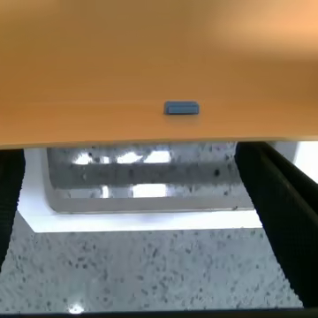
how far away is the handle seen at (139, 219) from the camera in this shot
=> 16.5 cm
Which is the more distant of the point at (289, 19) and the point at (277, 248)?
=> The point at (289, 19)
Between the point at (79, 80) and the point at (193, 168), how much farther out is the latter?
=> 3.6 cm
